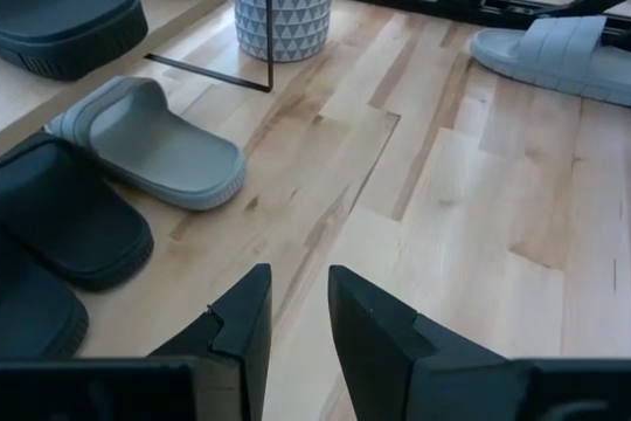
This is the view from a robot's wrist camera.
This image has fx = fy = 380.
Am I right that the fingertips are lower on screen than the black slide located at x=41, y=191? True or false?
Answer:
True
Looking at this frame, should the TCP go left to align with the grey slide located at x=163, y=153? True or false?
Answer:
True
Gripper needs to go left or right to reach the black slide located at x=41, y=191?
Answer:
Left
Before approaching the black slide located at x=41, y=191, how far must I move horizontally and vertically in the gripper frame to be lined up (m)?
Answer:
Left 0.209 m and down 0.038 m
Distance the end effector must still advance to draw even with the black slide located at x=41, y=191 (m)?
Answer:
0.220 m
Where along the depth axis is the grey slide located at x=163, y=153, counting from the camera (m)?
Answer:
0.360 m
